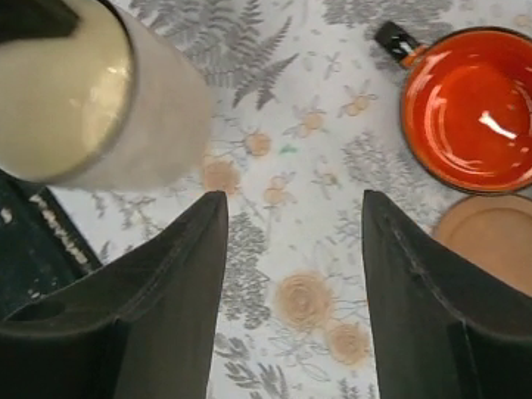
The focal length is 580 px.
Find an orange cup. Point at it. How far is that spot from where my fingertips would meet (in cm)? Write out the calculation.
Where the fingertips would meet: at (294, 203), depth ≈ 14.9 cm
Orange cup: at (487, 99), depth ≈ 37.2 cm
Ahead = object depth - fingertip depth = 37.2 - 14.9 = 22.3 cm
Right of the fingertips ≈ 12.2 cm
Down from the fingertips ≈ -3.8 cm
Total distance = sqrt(ahead^2 + right^2 + down^2) = sqrt(22.3^2 + 12.2^2 + (-3.8)^2) = 25.7 cm
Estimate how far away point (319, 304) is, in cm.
40.5
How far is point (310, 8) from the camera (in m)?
0.419
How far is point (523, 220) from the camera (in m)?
0.372
